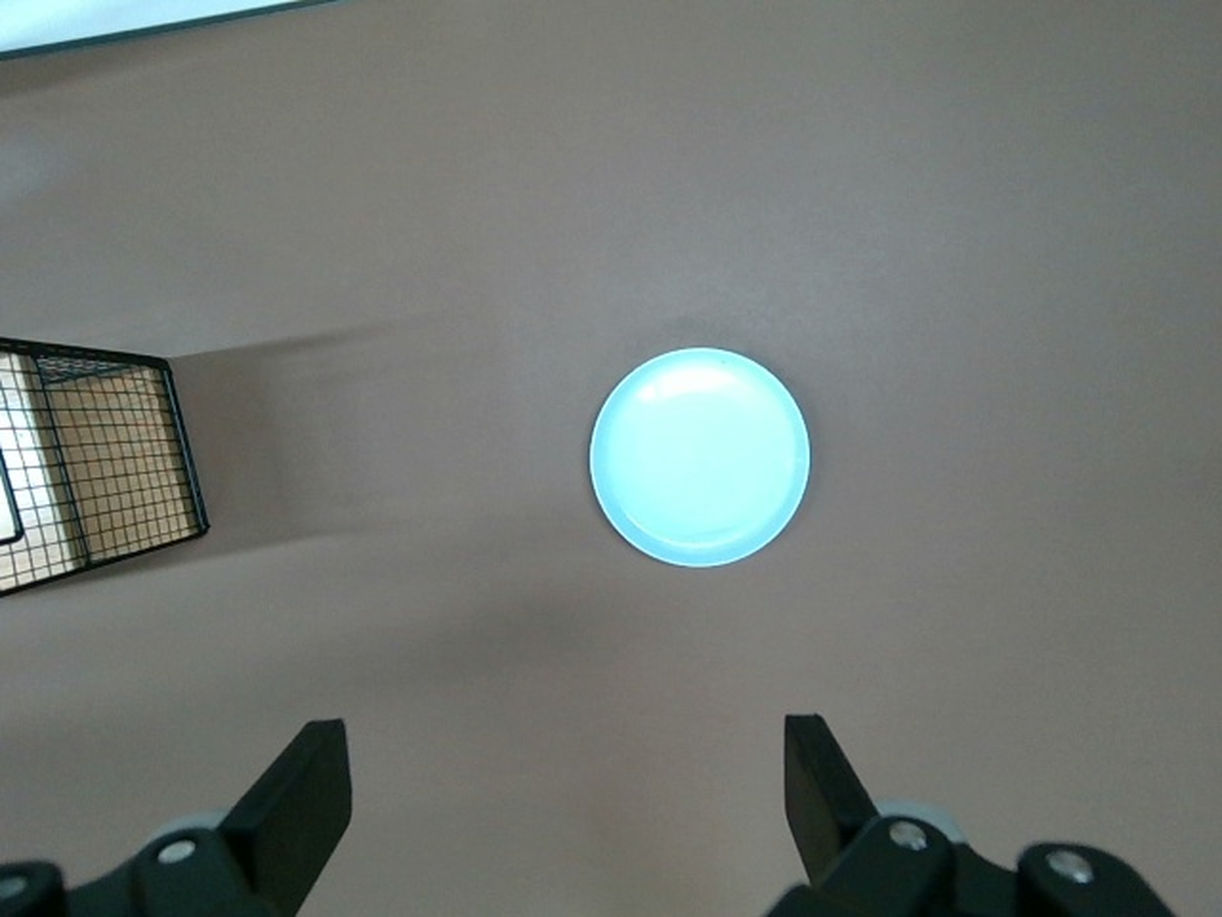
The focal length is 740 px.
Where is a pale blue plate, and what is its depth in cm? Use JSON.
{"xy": [697, 444], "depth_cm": 63.0}
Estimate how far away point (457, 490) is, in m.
0.639
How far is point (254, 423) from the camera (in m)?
0.637
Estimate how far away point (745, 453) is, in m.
0.630
